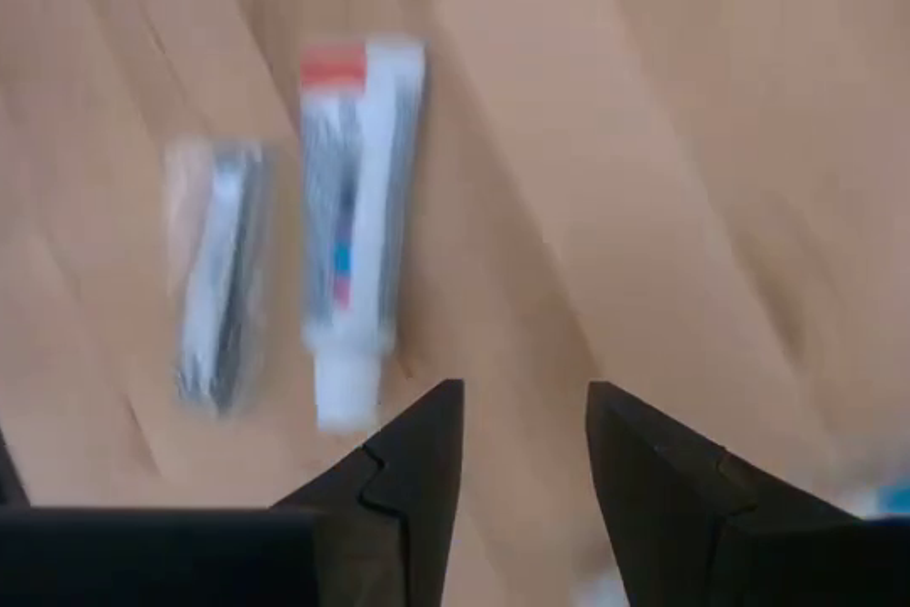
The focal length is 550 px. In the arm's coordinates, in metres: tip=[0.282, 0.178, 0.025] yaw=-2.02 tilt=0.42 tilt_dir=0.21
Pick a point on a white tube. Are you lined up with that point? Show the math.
White tube: pixel (363, 76)
Where the gripper would land: (562, 370)
Gap right in the image ≈ -0.053 m
Gap up in the image ≈ 0.079 m
Image right, in the arm's axes = (cos(yaw), sin(yaw)) = (cos(-2.02), sin(-2.02)) = (-0.434, -0.901)
Image up, in the arm's axes = (-sin(yaw), cos(yaw)) = (0.901, -0.434)
Move = gap right × image right + gap up × image up = -0.053 × (-0.434, -0.901) + 0.079 × (0.901, -0.434) = (0.094, 0.013) m
Goal = tip + move = (0.282, 0.178) + (0.094, 0.013) = (0.376, 0.191) m
Length of the move = √(0.094² + 0.013²) = 0.095 m
Lined up (within 0.02 m)? 0.095 ≥ 0.02, so no
